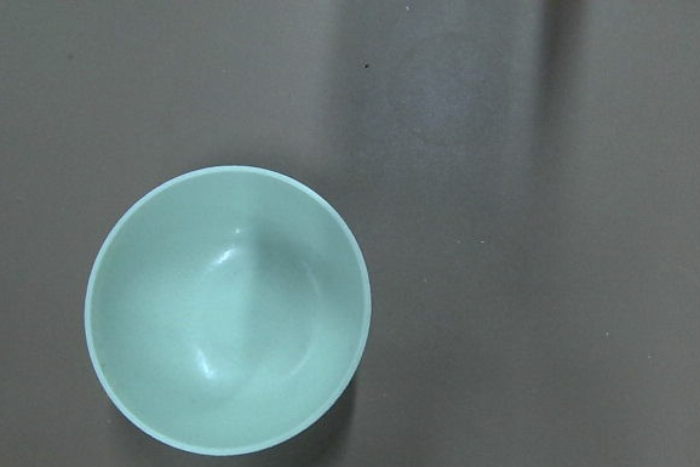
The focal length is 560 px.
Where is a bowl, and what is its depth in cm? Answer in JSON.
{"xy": [228, 308], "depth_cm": 31.1}
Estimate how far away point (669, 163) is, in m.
0.31
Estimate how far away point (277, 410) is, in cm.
27.7
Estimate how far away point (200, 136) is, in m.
0.33
